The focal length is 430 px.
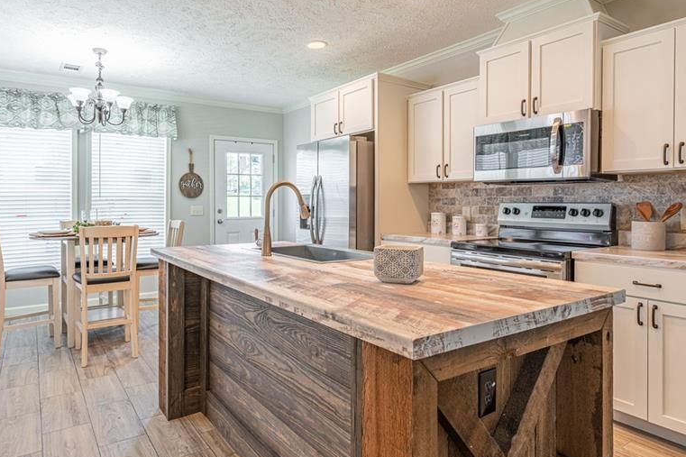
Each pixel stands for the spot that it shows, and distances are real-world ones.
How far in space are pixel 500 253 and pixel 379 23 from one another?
1839 millimetres

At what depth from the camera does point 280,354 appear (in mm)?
1672

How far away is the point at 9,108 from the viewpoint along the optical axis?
12.8ft

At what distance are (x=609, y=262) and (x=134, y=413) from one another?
2.67 meters

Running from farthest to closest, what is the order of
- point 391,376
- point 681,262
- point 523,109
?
point 523,109 > point 681,262 > point 391,376

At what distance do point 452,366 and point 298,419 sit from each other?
80 cm

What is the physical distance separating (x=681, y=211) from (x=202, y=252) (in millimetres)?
2647

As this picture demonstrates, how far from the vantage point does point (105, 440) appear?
6.79 ft

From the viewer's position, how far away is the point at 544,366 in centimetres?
132

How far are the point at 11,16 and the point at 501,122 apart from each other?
137 inches

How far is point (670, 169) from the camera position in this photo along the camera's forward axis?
2.45 m

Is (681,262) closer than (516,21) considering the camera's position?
Yes

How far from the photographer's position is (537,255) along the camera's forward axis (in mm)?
2679

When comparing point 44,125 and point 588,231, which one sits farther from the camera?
point 44,125

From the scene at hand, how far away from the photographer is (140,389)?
8.68ft

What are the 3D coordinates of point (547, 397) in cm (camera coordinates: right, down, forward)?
(60, 50, 140)

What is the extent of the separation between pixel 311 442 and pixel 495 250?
1.82 metres

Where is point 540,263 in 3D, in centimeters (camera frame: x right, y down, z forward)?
(112, 19, 266)

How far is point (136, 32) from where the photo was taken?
10.1 feet

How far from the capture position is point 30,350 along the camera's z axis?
3239 mm

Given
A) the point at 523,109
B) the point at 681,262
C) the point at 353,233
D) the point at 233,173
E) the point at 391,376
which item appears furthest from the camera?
the point at 233,173

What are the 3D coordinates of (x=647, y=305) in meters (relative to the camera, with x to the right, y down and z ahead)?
(1.47, 0.36, 2.32)

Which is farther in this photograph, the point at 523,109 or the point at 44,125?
the point at 44,125
